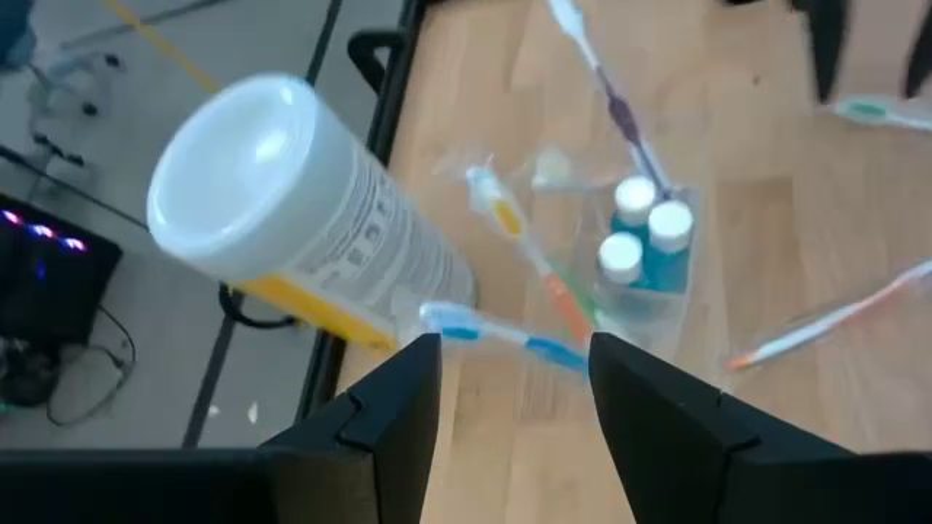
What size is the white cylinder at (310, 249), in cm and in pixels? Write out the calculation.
Real size ≈ 17.0 cm
Edges: (190, 117), (389, 336)
Size in pixels = √((389 − 190)² + (336 − 117)²) = 296 px
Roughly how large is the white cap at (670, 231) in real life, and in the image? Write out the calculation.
Real size ≈ 2.8 cm
Edges: (670, 201), (670, 252)
Size in pixels = 252 − 201 = 51 px
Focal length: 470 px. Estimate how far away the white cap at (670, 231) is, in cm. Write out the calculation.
Distance from the camera = focal length × real size ÷ size in pixels = 470 × 2.8 ÷ 51 = 25.8 cm
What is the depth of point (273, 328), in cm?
154.6
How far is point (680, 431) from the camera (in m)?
0.068
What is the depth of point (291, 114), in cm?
22.0
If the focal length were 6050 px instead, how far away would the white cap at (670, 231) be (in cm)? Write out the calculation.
Distance from the camera = focal length × real size ÷ size in pixels = 6050 × 2.8 ÷ 51 = 332.2 cm
